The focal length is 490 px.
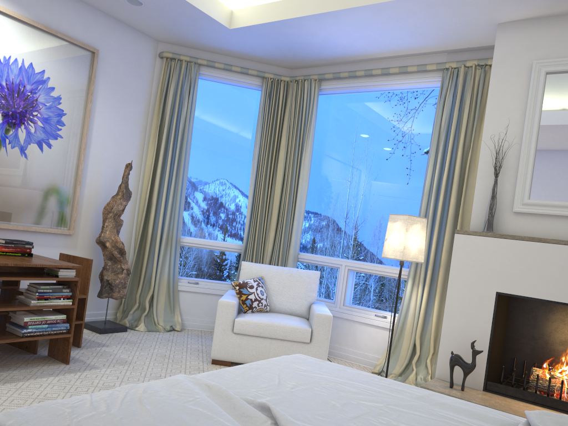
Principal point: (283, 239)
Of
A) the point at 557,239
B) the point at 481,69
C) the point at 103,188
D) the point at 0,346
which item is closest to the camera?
the point at 557,239

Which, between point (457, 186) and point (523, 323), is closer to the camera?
point (523, 323)

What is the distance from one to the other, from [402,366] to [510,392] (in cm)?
85

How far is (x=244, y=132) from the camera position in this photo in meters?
4.59

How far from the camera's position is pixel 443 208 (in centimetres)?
362

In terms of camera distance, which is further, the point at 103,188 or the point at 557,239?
the point at 103,188

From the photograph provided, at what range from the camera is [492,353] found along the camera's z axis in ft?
10.1

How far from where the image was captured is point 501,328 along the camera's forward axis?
3.21 metres

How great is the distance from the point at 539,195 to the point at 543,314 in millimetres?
820

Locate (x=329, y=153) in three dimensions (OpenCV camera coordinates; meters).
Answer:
(0.41, -0.76, 4.38)

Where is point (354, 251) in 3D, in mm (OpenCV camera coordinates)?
(599, 103, 4163)

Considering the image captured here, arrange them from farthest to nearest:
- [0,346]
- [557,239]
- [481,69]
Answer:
[481,69] → [0,346] → [557,239]

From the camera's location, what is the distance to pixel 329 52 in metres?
4.07

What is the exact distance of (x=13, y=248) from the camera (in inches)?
116

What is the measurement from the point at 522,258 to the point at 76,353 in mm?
2858

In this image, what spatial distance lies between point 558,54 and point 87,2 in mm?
3311

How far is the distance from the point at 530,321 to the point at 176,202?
2.93 metres

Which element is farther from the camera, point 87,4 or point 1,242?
point 87,4

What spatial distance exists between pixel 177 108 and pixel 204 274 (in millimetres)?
1499

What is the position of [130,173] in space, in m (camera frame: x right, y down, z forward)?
(-1.33, -0.57, 4.24)

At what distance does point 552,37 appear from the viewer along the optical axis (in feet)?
9.87

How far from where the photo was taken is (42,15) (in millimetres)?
3492

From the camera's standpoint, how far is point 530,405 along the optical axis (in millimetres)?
2800
